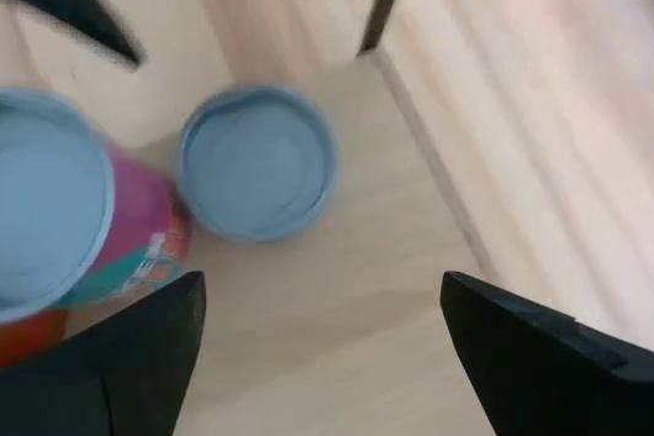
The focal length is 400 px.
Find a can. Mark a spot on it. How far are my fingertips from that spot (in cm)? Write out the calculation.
Where the fingertips would meet: at (330, 287), depth ≈ 10.9 cm
Can: at (43, 222), depth ≈ 11.5 cm
Ahead = object depth − fingertip depth = 11.5 − 10.9 = 0.6 cm
Right of the fingertips ≈ -8.2 cm
Down from the fingertips ≈ -1.7 cm
Total distance = √(ahead² + right² + down²) = √(0.6² + (-8.2)² + (-1.7)²) = 8.4 cm
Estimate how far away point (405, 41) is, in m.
0.251
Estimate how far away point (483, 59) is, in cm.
24.9
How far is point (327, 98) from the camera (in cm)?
20.3
